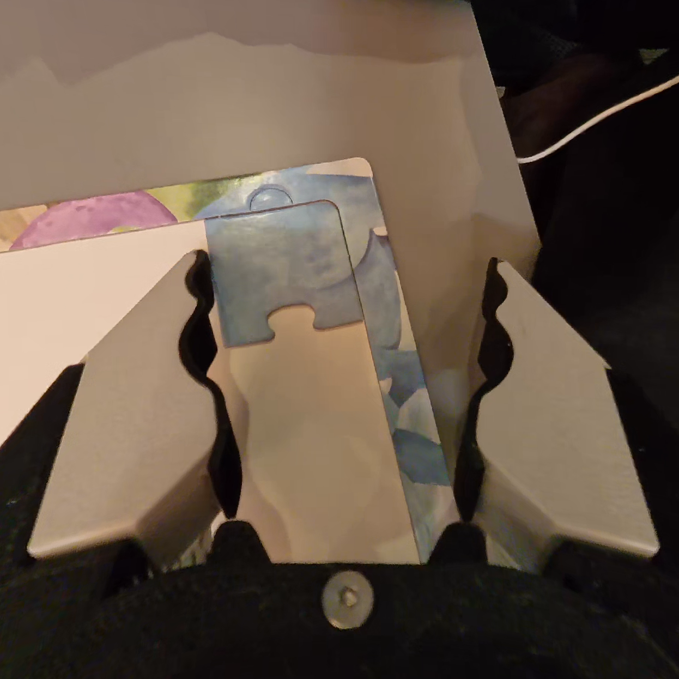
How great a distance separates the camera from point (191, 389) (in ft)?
0.280

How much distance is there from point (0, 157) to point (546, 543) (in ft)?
0.631

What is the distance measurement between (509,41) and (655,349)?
0.166 metres

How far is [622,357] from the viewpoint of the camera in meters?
0.123

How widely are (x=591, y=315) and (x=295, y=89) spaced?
0.133 m

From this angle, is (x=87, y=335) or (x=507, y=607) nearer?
(x=507, y=607)

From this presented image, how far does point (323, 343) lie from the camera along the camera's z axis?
150mm

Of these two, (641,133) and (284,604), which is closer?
(284,604)

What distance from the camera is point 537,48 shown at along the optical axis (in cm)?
20.0

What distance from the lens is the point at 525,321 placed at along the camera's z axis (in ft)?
0.329

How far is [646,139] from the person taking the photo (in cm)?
13.9

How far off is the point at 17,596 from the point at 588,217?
16.8 cm

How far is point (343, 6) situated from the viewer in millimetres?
167

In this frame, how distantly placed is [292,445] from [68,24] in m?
0.175

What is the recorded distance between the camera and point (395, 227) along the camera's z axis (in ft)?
0.515

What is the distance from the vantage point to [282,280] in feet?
0.497

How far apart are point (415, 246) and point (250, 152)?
0.228ft

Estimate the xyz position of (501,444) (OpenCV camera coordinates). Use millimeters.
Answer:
(27, 17, 74)

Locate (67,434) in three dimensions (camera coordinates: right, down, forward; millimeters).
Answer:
(-45, 15, 78)

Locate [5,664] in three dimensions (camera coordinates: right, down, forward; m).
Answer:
(-0.036, 0.035, 0.053)

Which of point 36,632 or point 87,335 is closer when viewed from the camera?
point 36,632
